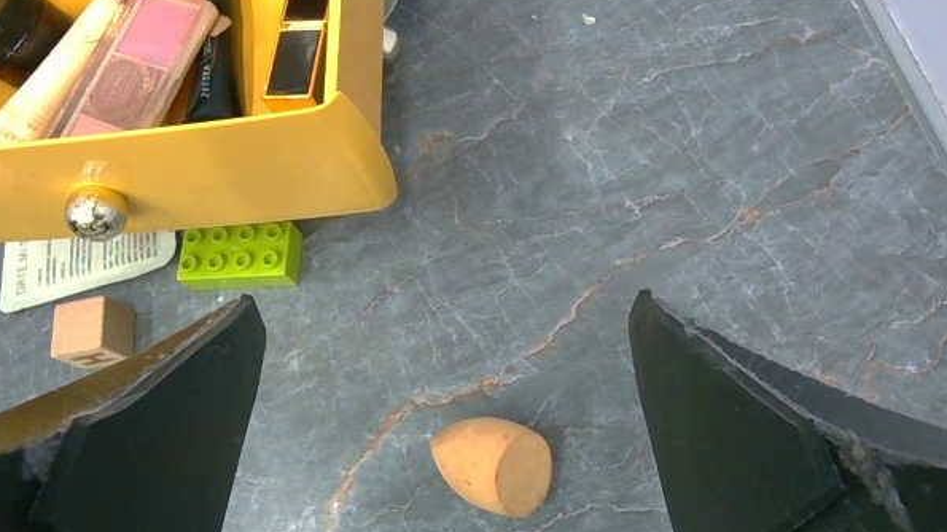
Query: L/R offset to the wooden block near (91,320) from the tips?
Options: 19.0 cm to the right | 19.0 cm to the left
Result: 19.0 cm to the left
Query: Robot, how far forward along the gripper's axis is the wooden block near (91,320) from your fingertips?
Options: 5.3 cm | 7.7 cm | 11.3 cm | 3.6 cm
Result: 11.3 cm
